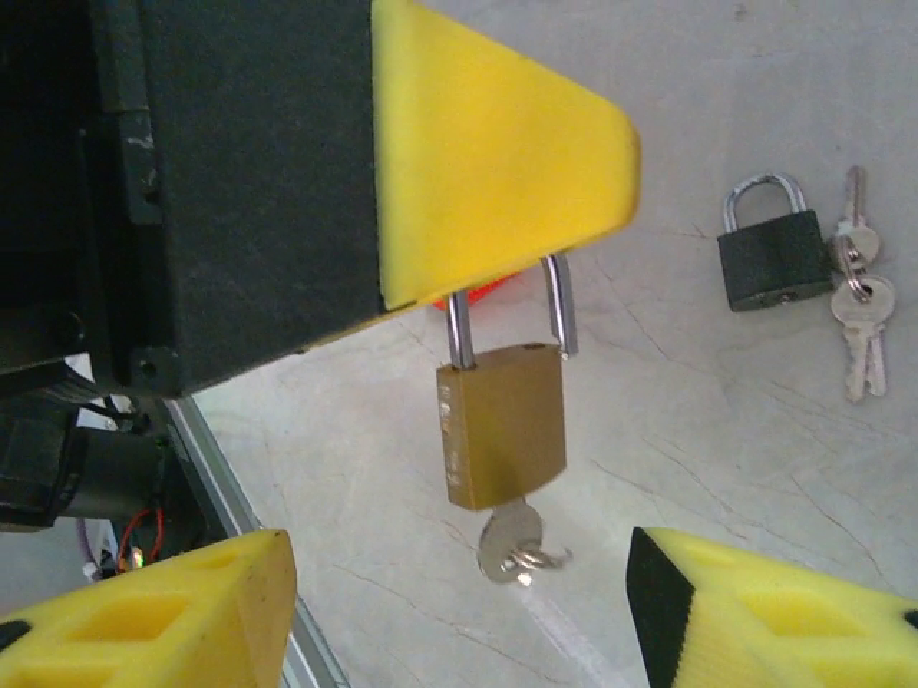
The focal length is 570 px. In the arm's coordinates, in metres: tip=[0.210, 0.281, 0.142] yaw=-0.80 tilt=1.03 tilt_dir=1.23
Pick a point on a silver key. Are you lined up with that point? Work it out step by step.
Silver key: pixel (512, 545)
Going straight down, the gripper lands at: (489, 560)
Gap right in the picture ≈ 0.003 m
Gap up in the picture ≈ 0.003 m
Picture right, in the arm's axes = (cos(yaw), sin(yaw)) = (cos(-0.80), sin(-0.80)) = (0.697, -0.717)
Picture up, in the arm's axes = (-sin(yaw), cos(yaw)) = (0.717, 0.697)
Move = gap right × picture right + gap up × picture up = 0.003 × (0.697, -0.717) + 0.003 × (0.717, 0.697) = (0.004, 0.000) m
Goal = tip + move = (0.210, 0.281) + (0.004, 0.000) = (0.214, 0.281) m
Length of the move = √(0.004² + 0.000²) = 0.004 m
Lined up (within 0.02 m)? 0.004 < 0.02, so yes
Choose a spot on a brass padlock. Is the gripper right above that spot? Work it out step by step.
Brass padlock: pixel (502, 423)
Going straight down, the gripper lands at: (489, 560)
Gap right in the picture ≈ 0.010 m
Gap up in the picture ≈ 0.021 m
Picture right, in the arm's axes = (cos(yaw), sin(yaw)) = (cos(-0.80), sin(-0.80)) = (0.697, -0.717)
Picture up, in the arm's axes = (-sin(yaw), cos(yaw)) = (0.717, 0.697)
Move = gap right × picture right + gap up × picture up = 0.010 × (0.697, -0.717) + 0.021 × (0.717, 0.697) = (0.022, 0.007) m
Goal = tip + move = (0.210, 0.281) + (0.022, 0.007) = (0.232, 0.288) m
Length of the move = √(0.022² + 0.007²) = 0.023 m
Lined up (within 0.02 m)? 0.023 ≥ 0.02, so no
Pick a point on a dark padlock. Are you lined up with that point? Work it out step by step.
Dark padlock: pixel (775, 258)
Going straight down, the gripper lands at: (489, 560)
Gap right in the picture ≈ 0.048 m
Gap up in the picture ≈ 0.098 m
Picture right, in the arm's axes = (cos(yaw), sin(yaw)) = (cos(-0.80), sin(-0.80)) = (0.697, -0.717)
Picture up, in the arm's axes = (-sin(yaw), cos(yaw)) = (0.717, 0.697)
Move = gap right × picture right + gap up × picture up = 0.048 × (0.697, -0.717) + 0.098 × (0.717, 0.697) = (0.104, 0.034) m
Goal = tip + move = (0.210, 0.281) + (0.104, 0.034) = (0.314, 0.315) m
Length of the move = √(0.104² + 0.034²) = 0.109 m
Lined up (within 0.02 m)? 0.109 ≥ 0.02, so no
